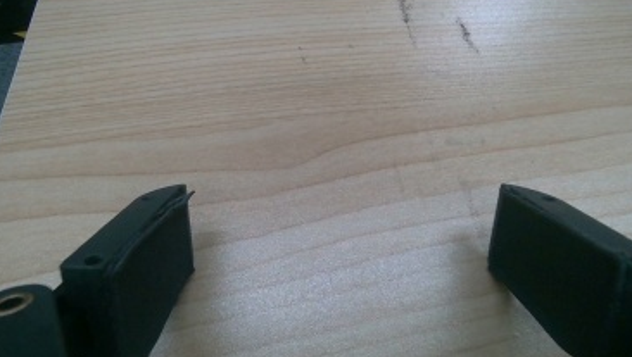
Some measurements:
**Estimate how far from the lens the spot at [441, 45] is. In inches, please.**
Roughly 5.6 inches.

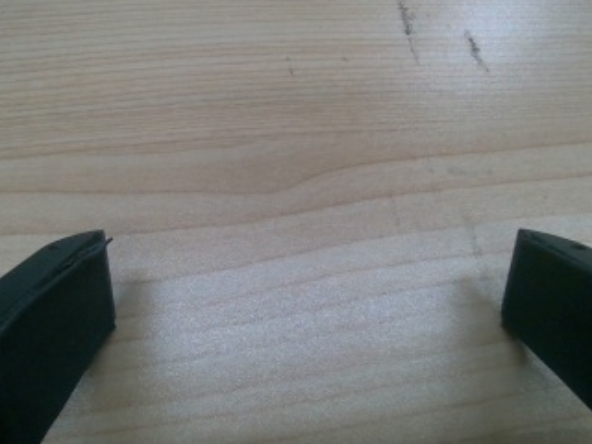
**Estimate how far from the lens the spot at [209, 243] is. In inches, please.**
Roughly 4.3 inches.

